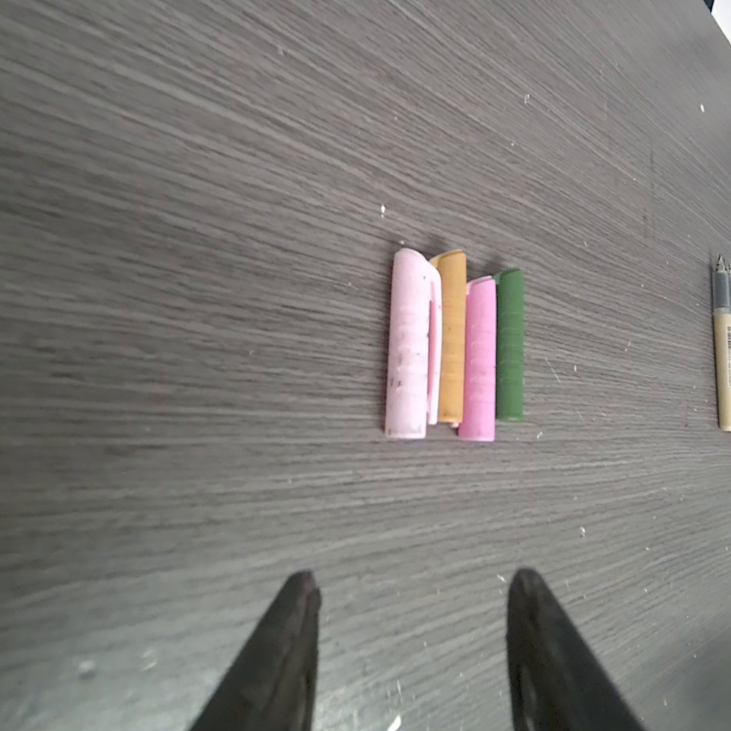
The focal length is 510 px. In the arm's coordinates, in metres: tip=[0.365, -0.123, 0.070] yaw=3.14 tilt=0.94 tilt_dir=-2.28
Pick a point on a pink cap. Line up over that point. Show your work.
Pink cap: pixel (480, 343)
Spot straight below the gripper: (258, 549)
Offset right in the picture ≈ 0.078 m
Offset up in the picture ≈ 0.058 m
Picture right, in the arm's axes = (cos(yaw), sin(yaw)) = (cos(3.14), sin(3.14)) = (-1.000, 0.002)
Picture up, in the arm's axes = (-sin(yaw), cos(yaw)) = (-0.002, -1.000)
Move = offset right * picture right + offset up * picture up = 0.078 * (-1.000, 0.002) + 0.058 * (-0.002, -1.000) = (-0.078, -0.058) m
Goal = tip + move = (0.365, -0.123) + (-0.078, -0.058) = (0.287, -0.181) m
Length of the move = sqrt((-0.078)^2 + (-0.058)^2) = 0.097 m
Lined up already (within 0.02 m)? 0.097 >= 0.02, so no
